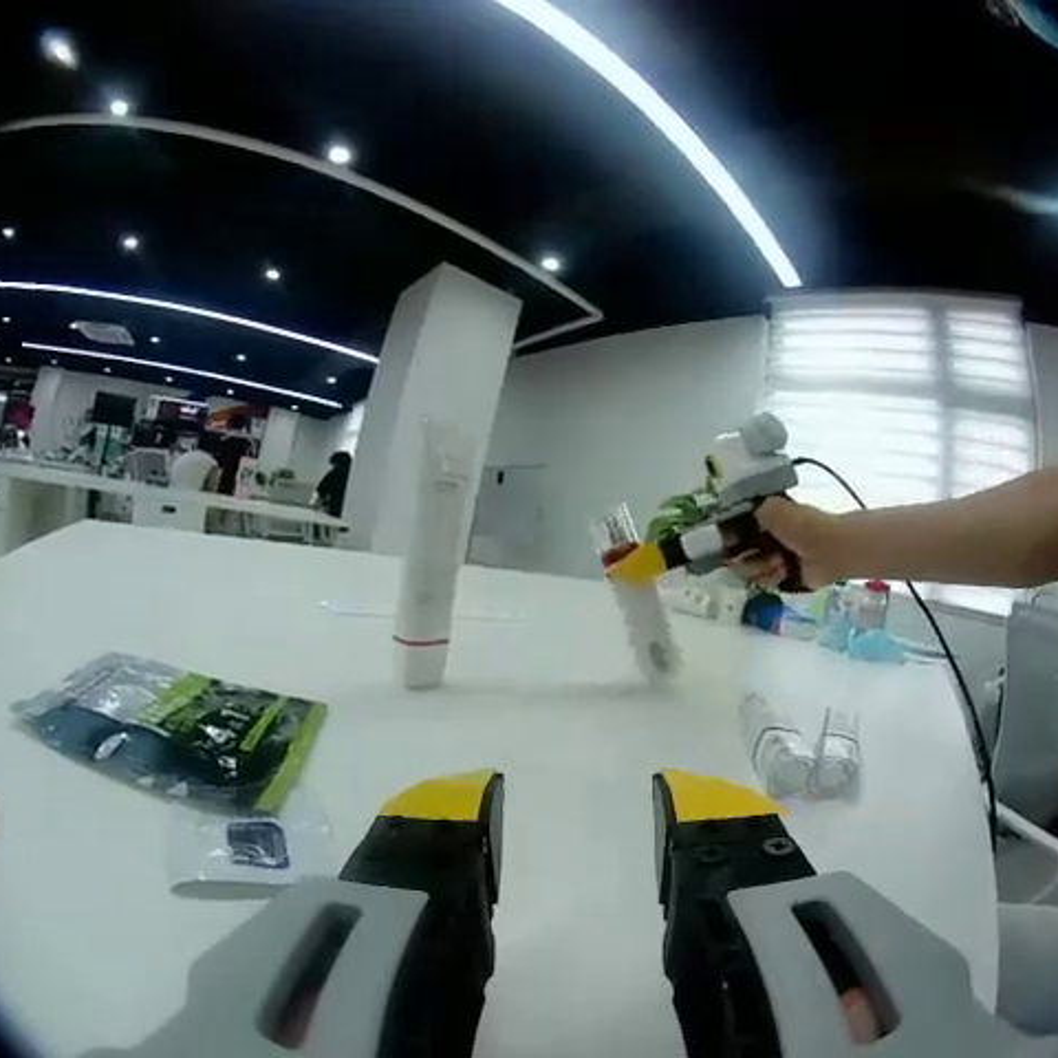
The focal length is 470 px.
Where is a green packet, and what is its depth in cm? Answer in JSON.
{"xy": [190, 737], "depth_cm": 14.4}
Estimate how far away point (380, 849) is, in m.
0.069
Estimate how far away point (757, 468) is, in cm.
38.0
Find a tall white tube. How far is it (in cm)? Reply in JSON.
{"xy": [450, 450], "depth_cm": 28.9}
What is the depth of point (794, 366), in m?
2.386
